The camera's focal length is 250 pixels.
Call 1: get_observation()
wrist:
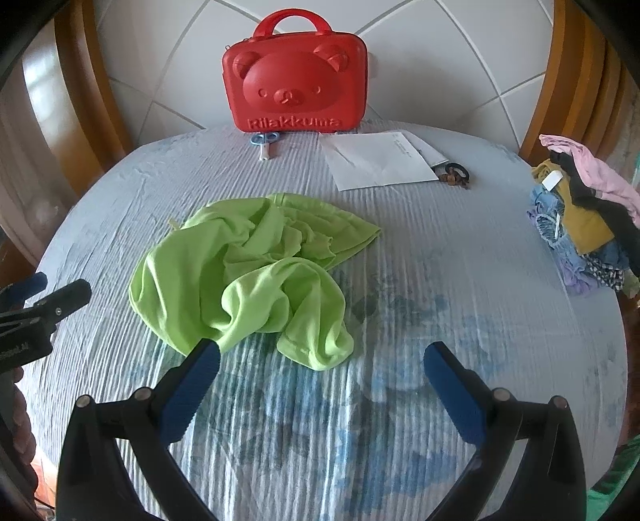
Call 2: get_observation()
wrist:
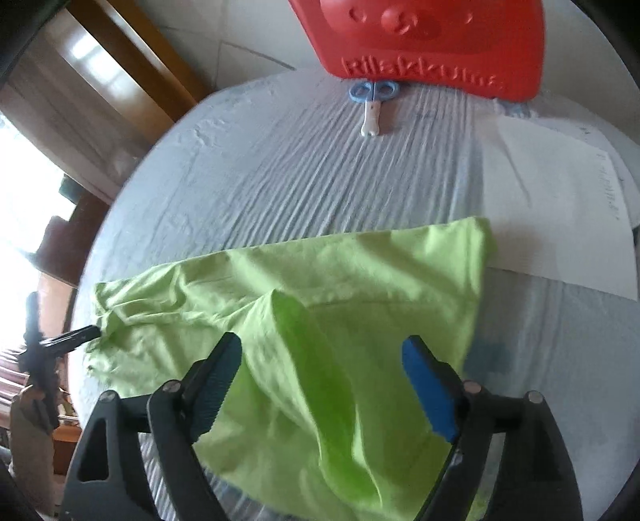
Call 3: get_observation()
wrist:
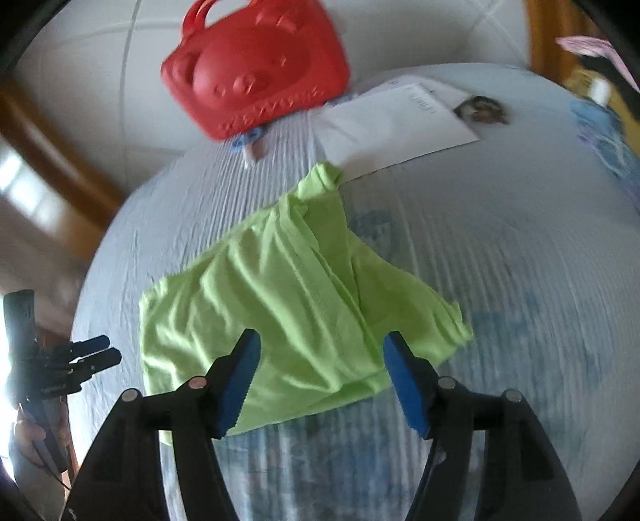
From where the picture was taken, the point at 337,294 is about 16.0 cm away.
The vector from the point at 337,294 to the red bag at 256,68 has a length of 36.2 cm.
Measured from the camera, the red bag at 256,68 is 27.2 cm away.
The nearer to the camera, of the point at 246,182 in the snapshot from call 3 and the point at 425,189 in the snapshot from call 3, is the point at 425,189 in the snapshot from call 3.
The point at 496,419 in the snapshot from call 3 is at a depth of 5.7 cm.
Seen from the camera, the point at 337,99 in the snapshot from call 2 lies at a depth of 29.2 cm.
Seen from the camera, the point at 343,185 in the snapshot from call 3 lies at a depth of 26.5 cm.
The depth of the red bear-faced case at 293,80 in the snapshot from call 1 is 40.4 cm.
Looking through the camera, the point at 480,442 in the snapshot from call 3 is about 11.4 cm away.
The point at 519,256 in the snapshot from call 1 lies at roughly 29.3 cm from the camera.
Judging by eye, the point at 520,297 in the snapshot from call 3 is 14.9 cm from the camera.
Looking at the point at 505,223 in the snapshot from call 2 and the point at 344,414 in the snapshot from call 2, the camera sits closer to the point at 344,414 in the snapshot from call 2.
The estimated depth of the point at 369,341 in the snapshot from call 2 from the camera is 15.1 cm.
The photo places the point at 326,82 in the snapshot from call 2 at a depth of 32.6 cm.
